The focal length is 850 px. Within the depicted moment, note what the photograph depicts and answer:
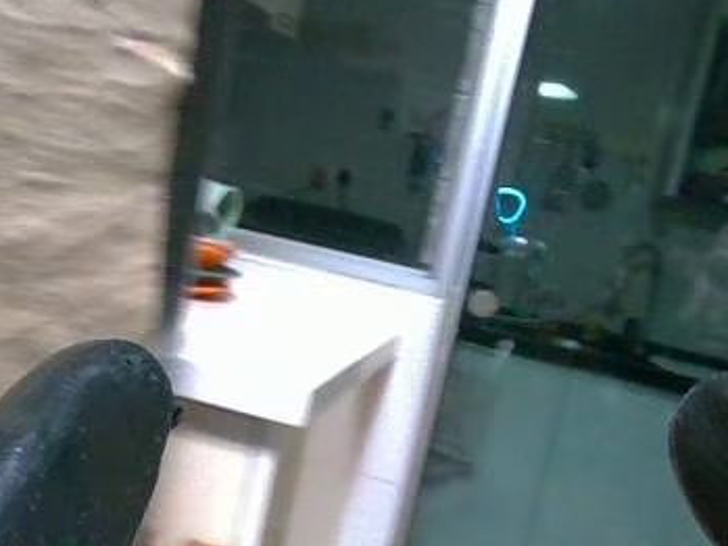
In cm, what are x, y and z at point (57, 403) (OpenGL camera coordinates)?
(-2.8, -1.2, -7.6)

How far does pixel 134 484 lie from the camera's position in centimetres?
8.9

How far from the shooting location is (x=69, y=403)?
3.01 inches

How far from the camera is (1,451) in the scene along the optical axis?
0.068 meters

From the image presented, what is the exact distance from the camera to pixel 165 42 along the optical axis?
0.452 m

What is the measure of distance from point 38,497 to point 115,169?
37.4 cm

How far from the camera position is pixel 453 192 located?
1229 millimetres

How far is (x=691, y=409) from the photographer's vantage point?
10.0cm

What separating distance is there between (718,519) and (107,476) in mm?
66

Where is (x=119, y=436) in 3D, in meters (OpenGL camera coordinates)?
(-0.025, -0.017, -0.085)

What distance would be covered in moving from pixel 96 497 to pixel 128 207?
1.247ft

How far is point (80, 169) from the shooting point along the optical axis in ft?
1.272

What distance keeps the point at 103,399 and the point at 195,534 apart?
0.696 m

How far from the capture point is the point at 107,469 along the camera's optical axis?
0.267 ft

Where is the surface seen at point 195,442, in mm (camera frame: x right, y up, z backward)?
(-148, -149, -727)

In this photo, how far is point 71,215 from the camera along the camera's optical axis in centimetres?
38.9
